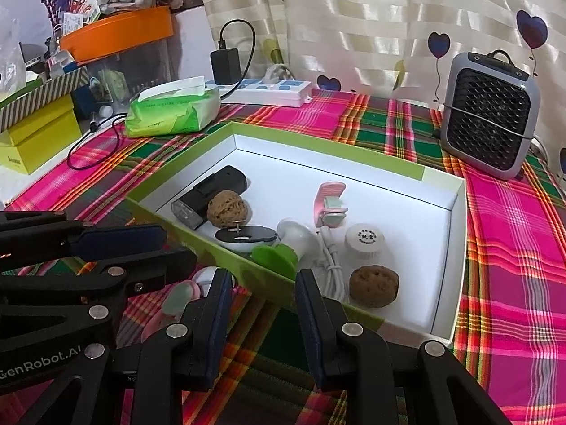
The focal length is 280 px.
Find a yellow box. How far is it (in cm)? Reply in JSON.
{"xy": [39, 136], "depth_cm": 36.3}
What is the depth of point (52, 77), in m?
0.478
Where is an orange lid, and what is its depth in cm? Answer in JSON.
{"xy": [119, 33], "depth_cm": 40.1}
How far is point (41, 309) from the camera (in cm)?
6.5
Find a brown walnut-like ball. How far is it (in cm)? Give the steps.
Pixel: (226, 209)
Opposite edges: (207, 218), (243, 201)
Size in pixels = √((243 - 207)² + (218 - 201)²) = 40 px
Physical size ≈ 2.9 cm
Distance = focal length · physical size / size in pixels = 280 · 2.9 / 40 = 20.3 cm
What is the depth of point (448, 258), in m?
0.163
